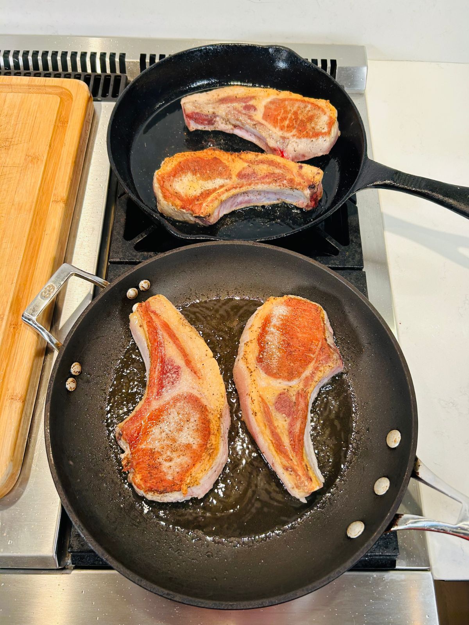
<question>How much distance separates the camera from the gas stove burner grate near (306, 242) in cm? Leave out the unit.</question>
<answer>58.1</answer>
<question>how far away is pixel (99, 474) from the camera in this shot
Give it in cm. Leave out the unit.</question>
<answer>48.1</answer>
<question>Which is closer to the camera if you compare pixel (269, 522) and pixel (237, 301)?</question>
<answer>pixel (269, 522)</answer>
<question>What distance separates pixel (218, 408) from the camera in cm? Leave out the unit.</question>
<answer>48.6</answer>
